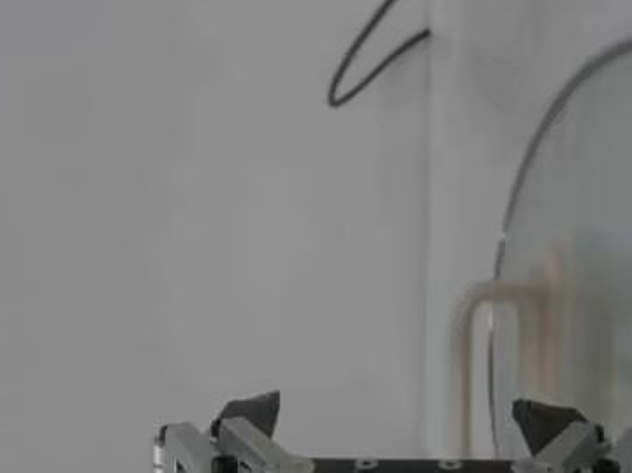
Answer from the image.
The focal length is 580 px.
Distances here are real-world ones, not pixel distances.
So how far is the spot at column 492, row 218 from the spot at column 30, row 415? Reply in plain English. Answer: Straight-line distance, the spot at column 492, row 218 to the spot at column 30, row 415: 510 millimetres.
Does the camera see the spot at column 25, row 389 at a greater distance than the spot at column 495, row 46? Answer: Yes
Can you tell me whether the spot at column 212, row 394 or the spot at column 492, row 218 is closer to the camera? Reply in plain English. Answer: Between the spot at column 212, row 394 and the spot at column 492, row 218, the one closer to the camera is the spot at column 492, row 218.
How long would a straight line from the spot at column 101, row 303 to the spot at column 25, row 389 be? Reply in plain English. Answer: Measured point to point, the spot at column 101, row 303 and the spot at column 25, row 389 are 116 millimetres apart.
How far into the scene is the spot at column 328, row 236, counting from the camera? Reply in plain English. Answer: The z-distance from the camera to the spot at column 328, row 236 is 649 millimetres.
